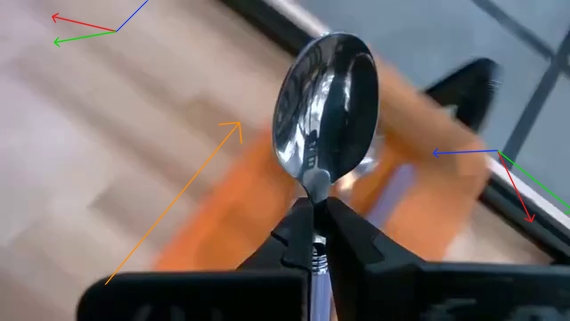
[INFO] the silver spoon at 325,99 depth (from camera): 114 millimeters
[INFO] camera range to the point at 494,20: 1164 millimeters
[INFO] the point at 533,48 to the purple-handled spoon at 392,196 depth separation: 955 millimeters
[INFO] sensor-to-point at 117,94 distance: 218 millimeters
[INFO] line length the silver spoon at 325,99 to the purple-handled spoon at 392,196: 148 millimeters
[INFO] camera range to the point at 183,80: 229 millimeters
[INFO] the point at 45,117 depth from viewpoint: 206 millimeters
